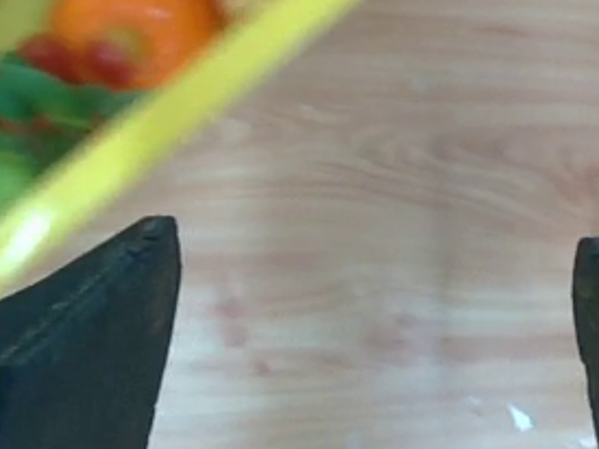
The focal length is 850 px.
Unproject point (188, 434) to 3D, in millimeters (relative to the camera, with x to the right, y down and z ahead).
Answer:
(-56, 107, 456)

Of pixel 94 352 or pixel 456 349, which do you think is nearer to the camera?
pixel 94 352

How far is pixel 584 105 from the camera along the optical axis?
47.2cm

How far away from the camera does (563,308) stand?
472mm

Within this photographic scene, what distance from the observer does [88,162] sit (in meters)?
0.22

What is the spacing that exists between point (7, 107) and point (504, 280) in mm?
272

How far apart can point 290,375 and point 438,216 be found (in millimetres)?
116

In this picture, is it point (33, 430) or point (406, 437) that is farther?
point (406, 437)

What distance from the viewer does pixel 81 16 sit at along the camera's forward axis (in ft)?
1.20

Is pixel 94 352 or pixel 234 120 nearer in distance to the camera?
pixel 94 352

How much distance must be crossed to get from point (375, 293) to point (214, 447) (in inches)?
4.52

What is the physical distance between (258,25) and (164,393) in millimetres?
275

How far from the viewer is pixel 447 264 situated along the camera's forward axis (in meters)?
0.47

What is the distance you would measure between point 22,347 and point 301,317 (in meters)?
0.37

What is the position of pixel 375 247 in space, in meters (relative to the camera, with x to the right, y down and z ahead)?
(0.042, 0.012, 0.463)

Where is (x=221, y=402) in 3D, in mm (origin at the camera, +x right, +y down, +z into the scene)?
(-39, 91, 457)

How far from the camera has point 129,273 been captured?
0.12 metres

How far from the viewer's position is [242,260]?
0.46 m

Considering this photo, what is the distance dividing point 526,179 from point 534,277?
0.180 ft

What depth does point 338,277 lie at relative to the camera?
1.516 ft

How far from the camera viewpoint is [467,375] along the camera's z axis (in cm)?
46.8
